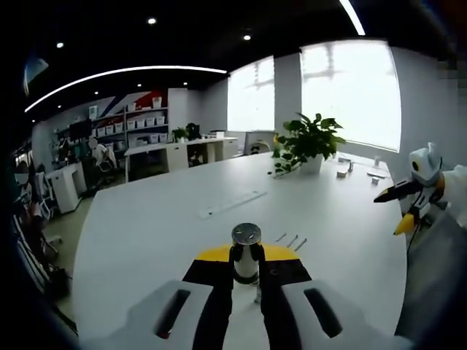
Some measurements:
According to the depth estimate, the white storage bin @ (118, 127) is 342.5 cm from the camera.
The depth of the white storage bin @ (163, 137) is 448.2 cm.
